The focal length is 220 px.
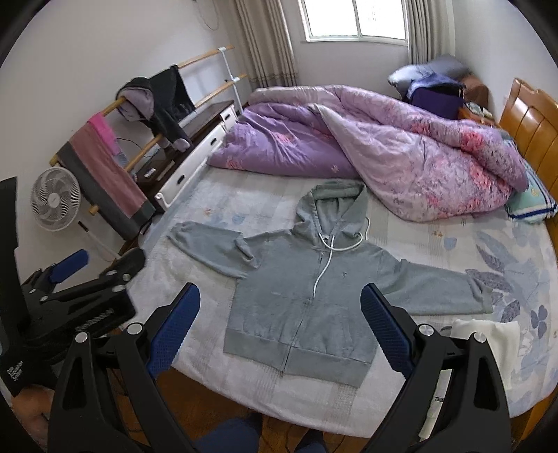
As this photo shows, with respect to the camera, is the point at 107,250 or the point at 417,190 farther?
the point at 107,250

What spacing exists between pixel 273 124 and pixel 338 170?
0.494 metres

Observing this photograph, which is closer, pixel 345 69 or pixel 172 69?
pixel 172 69

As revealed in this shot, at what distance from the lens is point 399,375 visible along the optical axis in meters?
0.399

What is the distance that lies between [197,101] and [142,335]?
8.780 feet

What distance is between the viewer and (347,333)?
0.516 meters

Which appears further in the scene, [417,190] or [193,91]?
[193,91]

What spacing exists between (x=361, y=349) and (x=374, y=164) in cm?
65.2

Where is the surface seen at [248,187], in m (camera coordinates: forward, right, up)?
(0.953, -0.132, 0.180)

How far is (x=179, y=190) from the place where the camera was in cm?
170.7

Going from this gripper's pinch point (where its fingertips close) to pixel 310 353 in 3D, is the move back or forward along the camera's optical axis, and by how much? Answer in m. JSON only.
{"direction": "forward", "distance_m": 0.372}

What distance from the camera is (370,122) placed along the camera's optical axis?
39.89 inches

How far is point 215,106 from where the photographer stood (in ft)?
7.177

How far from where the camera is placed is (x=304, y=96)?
1147 mm

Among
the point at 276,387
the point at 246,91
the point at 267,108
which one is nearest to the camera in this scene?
the point at 276,387

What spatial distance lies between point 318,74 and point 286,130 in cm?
225.3

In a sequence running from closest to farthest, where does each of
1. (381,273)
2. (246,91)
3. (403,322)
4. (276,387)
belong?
(403,322)
(276,387)
(381,273)
(246,91)

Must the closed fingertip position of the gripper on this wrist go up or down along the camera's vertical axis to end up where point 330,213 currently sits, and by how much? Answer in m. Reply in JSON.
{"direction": "up", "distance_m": 0.087}

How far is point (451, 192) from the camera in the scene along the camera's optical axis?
591 millimetres

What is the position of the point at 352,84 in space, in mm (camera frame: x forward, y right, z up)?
(2405, 1049, 2013)

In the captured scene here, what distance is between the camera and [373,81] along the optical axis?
7.369 feet

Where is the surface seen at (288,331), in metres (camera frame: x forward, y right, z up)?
(0.554, 0.030, -0.293)

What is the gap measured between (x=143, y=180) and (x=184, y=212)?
85.1 centimetres

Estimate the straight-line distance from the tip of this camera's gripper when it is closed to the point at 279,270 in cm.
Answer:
56.0

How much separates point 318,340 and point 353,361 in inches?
4.59

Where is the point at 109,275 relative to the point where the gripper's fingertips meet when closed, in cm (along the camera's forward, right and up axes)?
(-2.0, -11.5, 0.4)

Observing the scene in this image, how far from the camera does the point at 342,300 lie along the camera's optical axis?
578 mm
